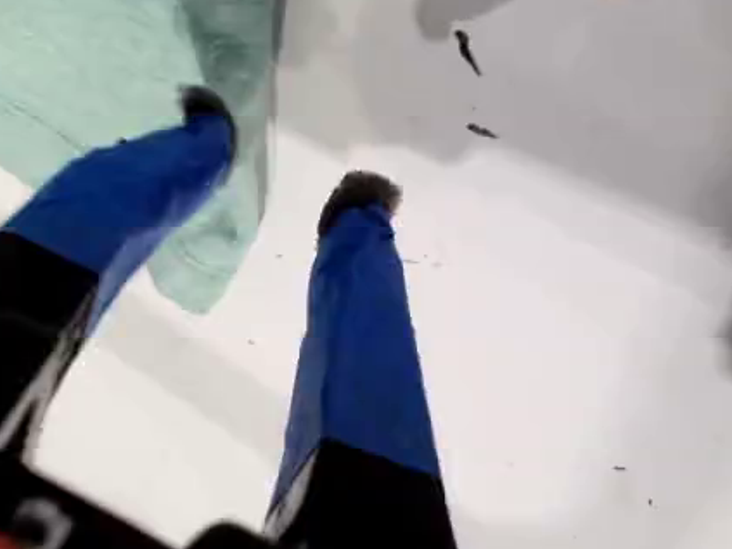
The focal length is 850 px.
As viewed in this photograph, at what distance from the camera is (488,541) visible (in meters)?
0.249

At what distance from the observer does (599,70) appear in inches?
5.83

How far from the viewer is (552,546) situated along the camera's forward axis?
9.36 inches

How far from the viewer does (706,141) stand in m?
0.149

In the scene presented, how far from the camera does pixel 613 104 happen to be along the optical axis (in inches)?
5.95

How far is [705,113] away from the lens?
0.146 metres

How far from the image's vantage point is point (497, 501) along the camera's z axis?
0.775ft

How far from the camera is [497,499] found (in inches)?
9.30
